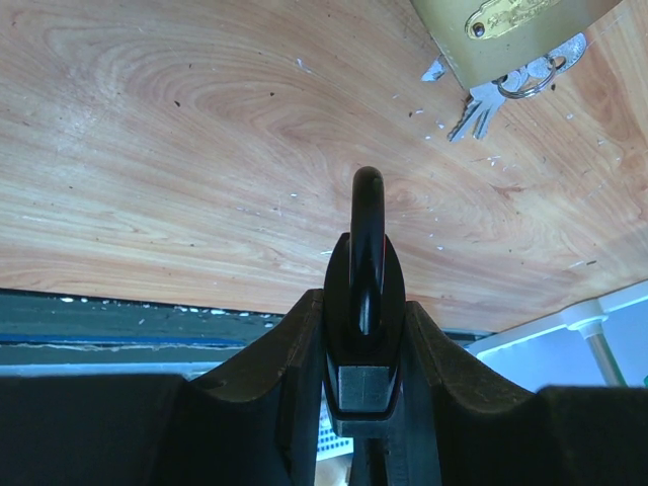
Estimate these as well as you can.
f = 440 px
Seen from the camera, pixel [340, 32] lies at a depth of 13.2 centimeters.
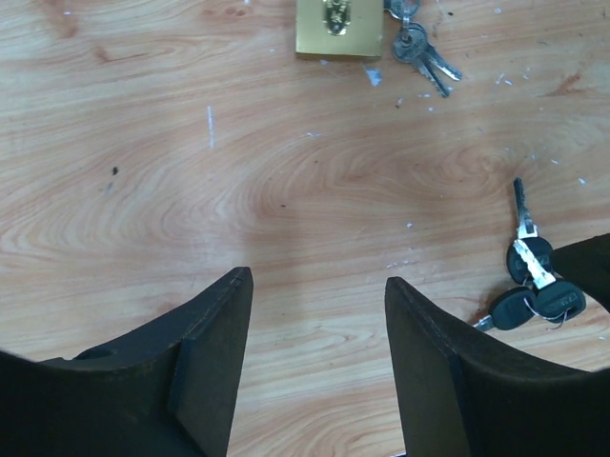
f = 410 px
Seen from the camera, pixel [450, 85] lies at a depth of 23.0 centimeters.
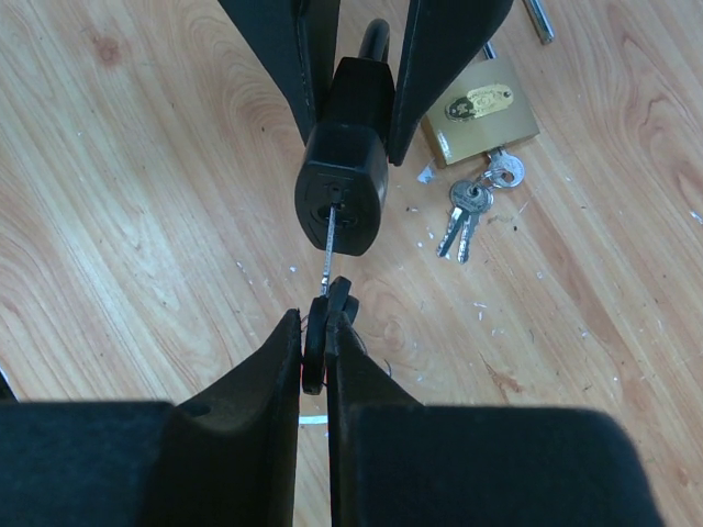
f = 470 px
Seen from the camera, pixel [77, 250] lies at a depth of 22.0 centimeters.
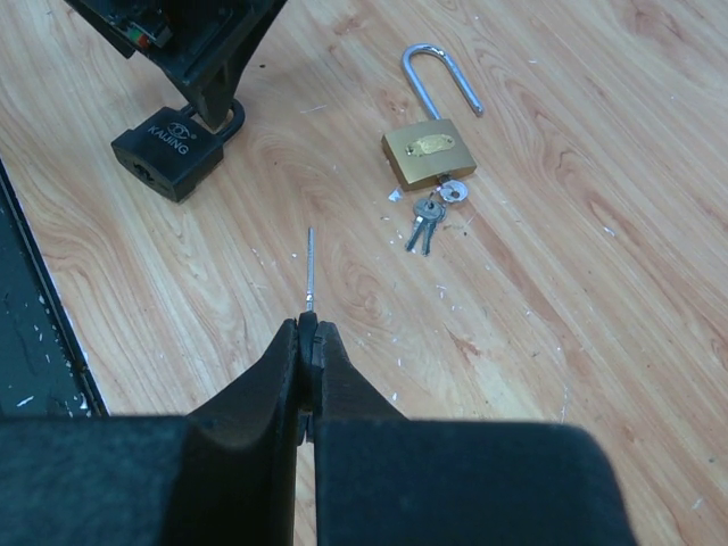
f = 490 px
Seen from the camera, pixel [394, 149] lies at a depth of 34.9 centimeters.
